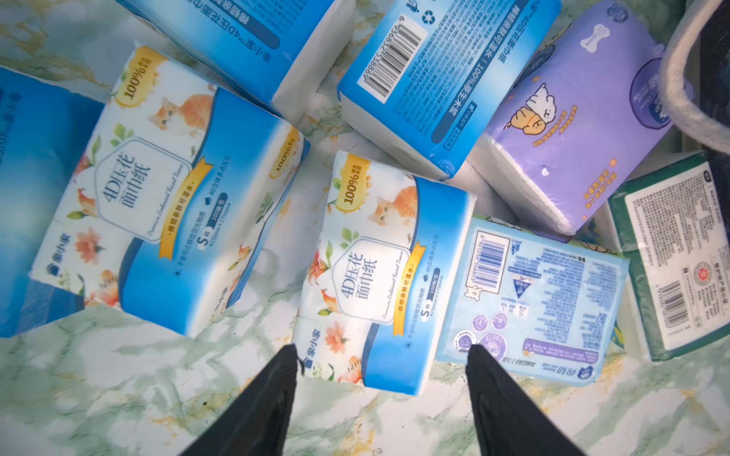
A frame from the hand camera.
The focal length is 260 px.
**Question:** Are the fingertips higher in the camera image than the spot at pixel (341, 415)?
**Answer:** Yes.

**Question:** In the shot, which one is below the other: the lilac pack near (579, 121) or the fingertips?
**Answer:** In the shot, the fingertips are below the lilac pack near (579, 121).

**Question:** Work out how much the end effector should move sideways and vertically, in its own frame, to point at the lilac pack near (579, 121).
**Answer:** To line the gripper up with the lilac pack near (579, 121) in its own frame, it should move 13.3 cm right and 6.3 cm up.

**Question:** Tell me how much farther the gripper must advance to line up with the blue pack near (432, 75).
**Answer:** In the gripper's forward direction, the gap from the tips to the blue pack near (432, 75) measures 10.9 cm.

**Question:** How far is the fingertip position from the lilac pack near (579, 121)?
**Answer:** The lilac pack near (579, 121) lies roughly 18.6 cm from the fingertips.

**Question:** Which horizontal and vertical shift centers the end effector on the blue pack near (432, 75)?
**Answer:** For the TCP to aim directly at the blue pack near (432, 75), the required in-plane correction is 3.3 cm right and 8.9 cm up.

